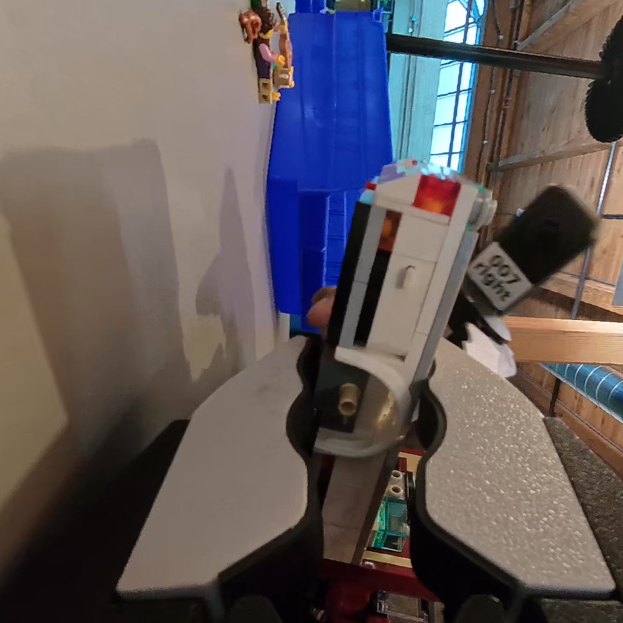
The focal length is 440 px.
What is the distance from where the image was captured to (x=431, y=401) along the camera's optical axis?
9.4cm

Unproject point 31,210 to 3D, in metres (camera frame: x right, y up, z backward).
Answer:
(-0.042, 0.014, -0.078)

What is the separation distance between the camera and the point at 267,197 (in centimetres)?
39.6

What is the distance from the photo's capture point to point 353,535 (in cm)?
11.8

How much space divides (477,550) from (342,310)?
0.056m

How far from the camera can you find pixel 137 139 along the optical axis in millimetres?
122

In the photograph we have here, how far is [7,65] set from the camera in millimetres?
75

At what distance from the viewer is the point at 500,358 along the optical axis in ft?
0.777

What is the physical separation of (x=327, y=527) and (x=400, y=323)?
0.062m

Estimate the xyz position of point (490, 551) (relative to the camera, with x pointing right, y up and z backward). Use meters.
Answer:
(0.027, -0.036, -0.059)

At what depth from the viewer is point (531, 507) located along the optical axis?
0.215 ft

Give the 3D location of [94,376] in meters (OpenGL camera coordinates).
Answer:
(-0.044, -0.015, -0.097)

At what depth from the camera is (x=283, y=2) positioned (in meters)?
0.495

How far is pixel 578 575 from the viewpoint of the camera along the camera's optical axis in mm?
54

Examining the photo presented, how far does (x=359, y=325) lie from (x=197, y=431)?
0.041 meters
